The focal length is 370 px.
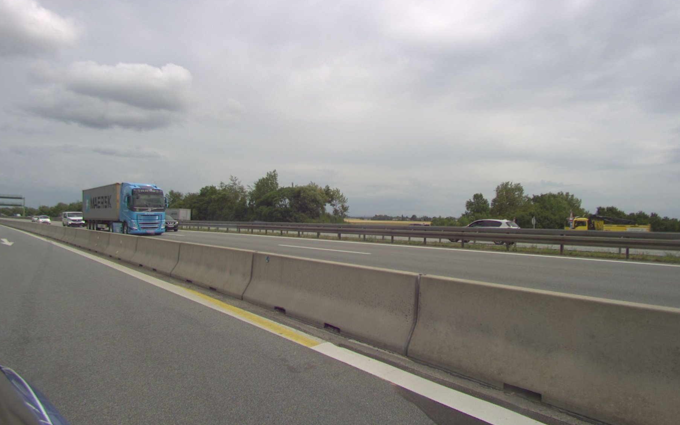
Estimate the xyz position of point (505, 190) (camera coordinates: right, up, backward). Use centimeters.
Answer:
(3041, 397, -6918)

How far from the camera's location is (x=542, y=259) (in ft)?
42.6

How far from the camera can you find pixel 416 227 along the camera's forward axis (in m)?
21.7

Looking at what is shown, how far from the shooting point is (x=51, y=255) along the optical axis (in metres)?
14.2

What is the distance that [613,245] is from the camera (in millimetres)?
13007

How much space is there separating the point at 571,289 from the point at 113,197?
32.4 m

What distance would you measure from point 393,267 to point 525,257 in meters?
5.81

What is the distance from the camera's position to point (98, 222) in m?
33.4

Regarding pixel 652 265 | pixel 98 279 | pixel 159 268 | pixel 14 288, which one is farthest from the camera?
pixel 652 265

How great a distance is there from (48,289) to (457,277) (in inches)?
354

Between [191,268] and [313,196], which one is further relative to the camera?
[313,196]

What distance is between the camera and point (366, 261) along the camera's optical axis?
12.4 m

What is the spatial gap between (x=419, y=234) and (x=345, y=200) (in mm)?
55712

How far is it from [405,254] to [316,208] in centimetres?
5624

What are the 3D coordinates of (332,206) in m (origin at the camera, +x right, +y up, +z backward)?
(-1.53, 1.19, -77.98)

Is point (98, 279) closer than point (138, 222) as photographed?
Yes

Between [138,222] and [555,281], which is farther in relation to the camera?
[138,222]

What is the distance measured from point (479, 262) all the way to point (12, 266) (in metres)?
14.3

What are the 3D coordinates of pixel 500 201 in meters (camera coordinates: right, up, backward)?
(28.94, 1.86, -68.03)

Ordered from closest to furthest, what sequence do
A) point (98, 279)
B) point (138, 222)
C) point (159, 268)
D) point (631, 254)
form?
point (98, 279), point (159, 268), point (631, 254), point (138, 222)

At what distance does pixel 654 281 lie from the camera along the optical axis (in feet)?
28.1

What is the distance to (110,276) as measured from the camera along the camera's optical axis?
910 centimetres

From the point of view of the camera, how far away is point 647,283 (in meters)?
8.38
